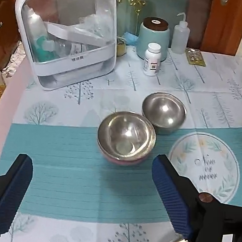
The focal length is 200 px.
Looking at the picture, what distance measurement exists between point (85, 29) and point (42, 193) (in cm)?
42.7

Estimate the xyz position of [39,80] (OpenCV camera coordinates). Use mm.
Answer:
(-223, -112, 496)

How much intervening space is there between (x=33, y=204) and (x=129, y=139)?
0.825 ft

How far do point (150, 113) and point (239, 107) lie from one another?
33.5cm

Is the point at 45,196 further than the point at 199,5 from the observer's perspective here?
No

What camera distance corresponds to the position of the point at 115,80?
1.941ft

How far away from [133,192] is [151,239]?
0.355 feet

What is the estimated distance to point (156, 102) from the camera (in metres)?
0.484

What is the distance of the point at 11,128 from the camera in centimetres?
45.7

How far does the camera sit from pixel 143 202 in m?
0.378

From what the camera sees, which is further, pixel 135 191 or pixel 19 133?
pixel 19 133

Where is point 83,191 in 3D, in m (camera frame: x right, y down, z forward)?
(-0.074, 0.147, 0.384)

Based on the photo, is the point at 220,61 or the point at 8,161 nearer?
the point at 8,161

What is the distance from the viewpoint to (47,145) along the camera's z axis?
43.9 centimetres

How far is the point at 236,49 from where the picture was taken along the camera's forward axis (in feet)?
2.430

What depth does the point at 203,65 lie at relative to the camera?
67.7 centimetres

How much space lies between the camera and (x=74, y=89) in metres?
0.557
